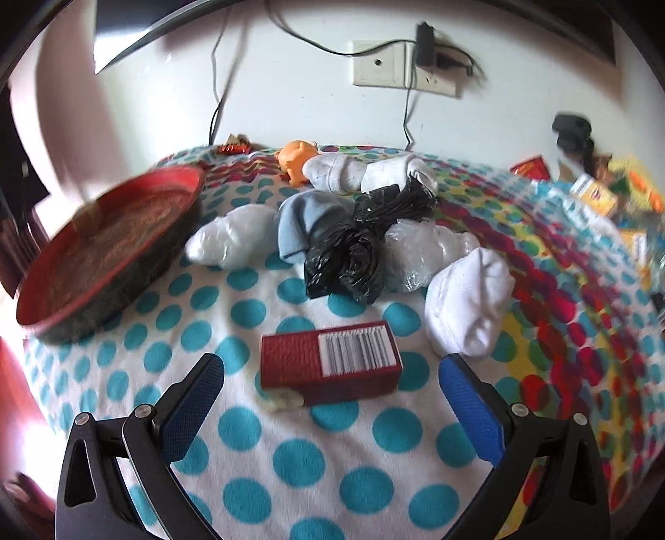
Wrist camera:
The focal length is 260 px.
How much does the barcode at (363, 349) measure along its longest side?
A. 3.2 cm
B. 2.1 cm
A.
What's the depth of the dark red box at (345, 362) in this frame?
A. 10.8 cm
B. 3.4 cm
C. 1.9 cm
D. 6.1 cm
A.
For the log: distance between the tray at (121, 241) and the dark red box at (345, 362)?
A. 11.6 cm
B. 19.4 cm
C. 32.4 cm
C.
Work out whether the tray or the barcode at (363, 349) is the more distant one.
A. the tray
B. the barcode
A.
